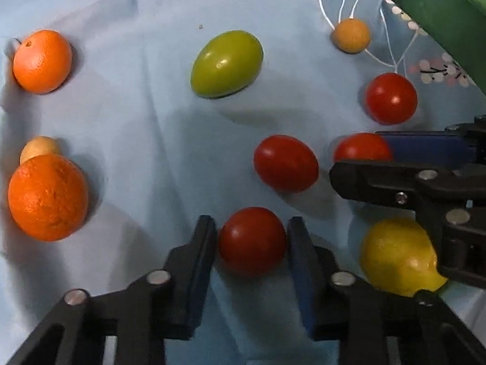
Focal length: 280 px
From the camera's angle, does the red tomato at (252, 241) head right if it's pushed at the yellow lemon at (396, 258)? Yes
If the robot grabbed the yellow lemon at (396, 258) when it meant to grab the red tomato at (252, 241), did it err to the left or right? Right
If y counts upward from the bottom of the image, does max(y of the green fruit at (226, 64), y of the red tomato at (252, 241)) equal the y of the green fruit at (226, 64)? Yes
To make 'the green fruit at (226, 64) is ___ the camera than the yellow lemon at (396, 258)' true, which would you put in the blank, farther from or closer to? Farther from
